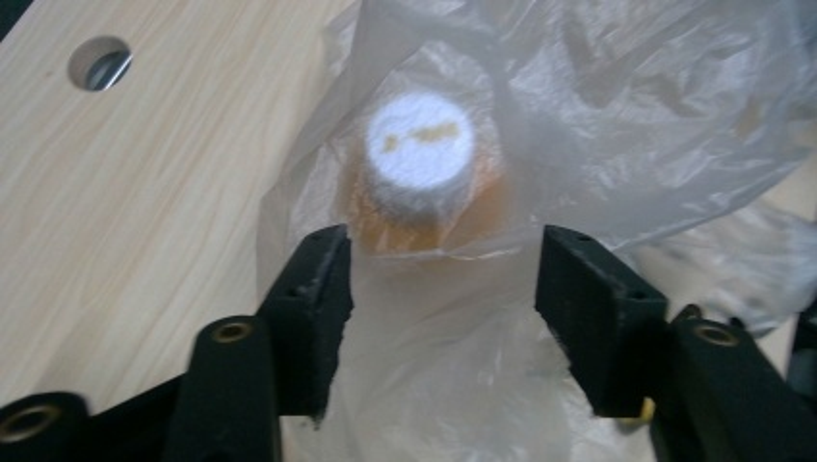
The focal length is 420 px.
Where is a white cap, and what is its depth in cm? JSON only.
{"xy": [421, 141], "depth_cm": 11.4}
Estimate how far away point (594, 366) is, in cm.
7.8
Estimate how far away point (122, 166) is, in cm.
29.7
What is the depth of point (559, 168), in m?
0.268
